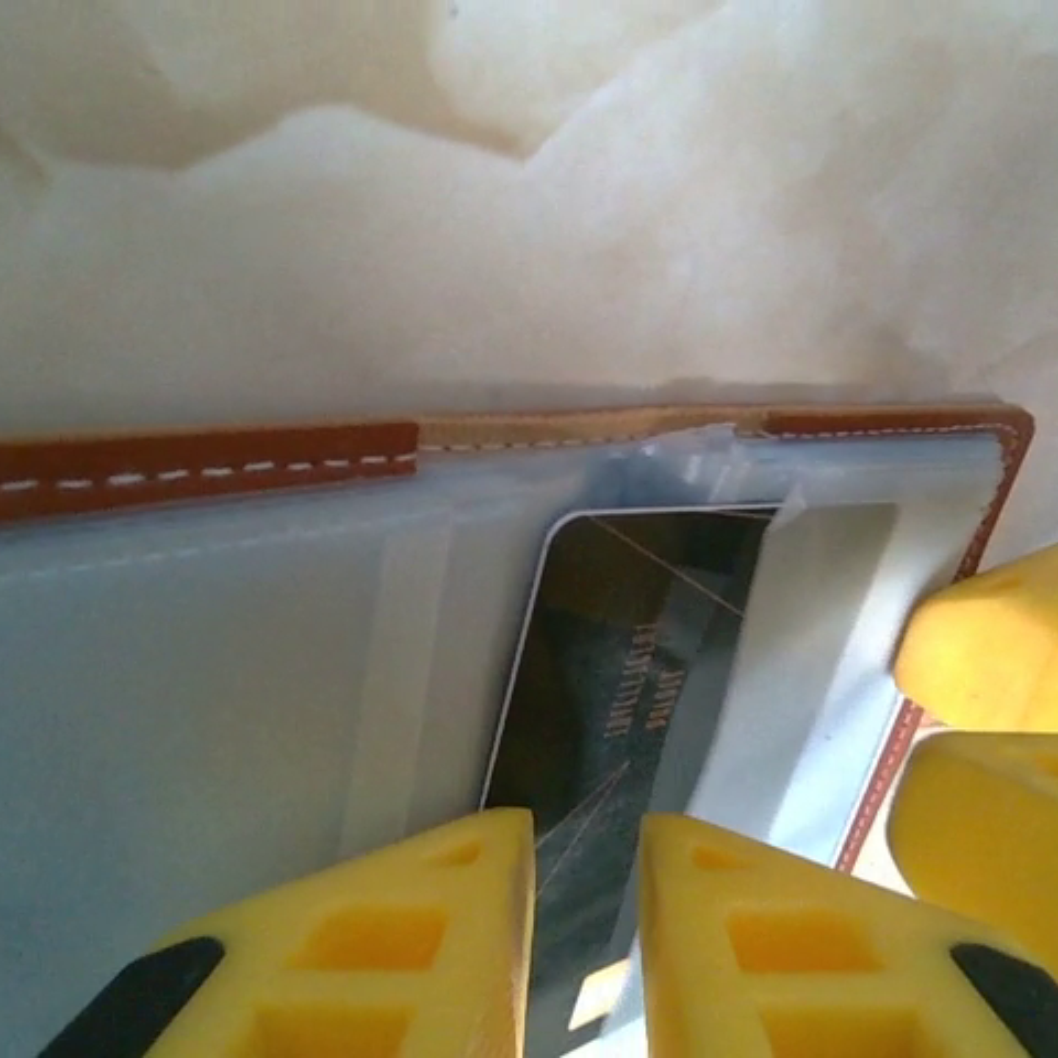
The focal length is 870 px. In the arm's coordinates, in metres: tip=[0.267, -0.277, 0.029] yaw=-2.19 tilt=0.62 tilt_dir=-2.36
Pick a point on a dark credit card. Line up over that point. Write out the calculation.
Dark credit card: at (629, 684)
Where the gripper would land: (553, 813)
Error right in the image ≈ 0.011 m
Error up in the image ≈ 0.014 m
Image right, in the arm's axes = (cos(yaw), sin(yaw)) = (cos(-2.19), sin(-2.19)) = (-0.580, -0.814)
Image up, in the arm's axes = (-sin(yaw), cos(yaw)) = (0.814, -0.580)
Move = error right × image right + error up × image up = 0.011 × (-0.580, -0.814) + 0.014 × (0.814, -0.580) = (0.005, -0.017) m
Target = tip + move = (0.267, -0.277) + (0.005, -0.017) = (0.272, -0.294) m
Length of the move = √(0.005² + (-0.017)²) = 0.018 m
Lined up before moving (within 0.02 m)? 0.018 < 0.02, so yes
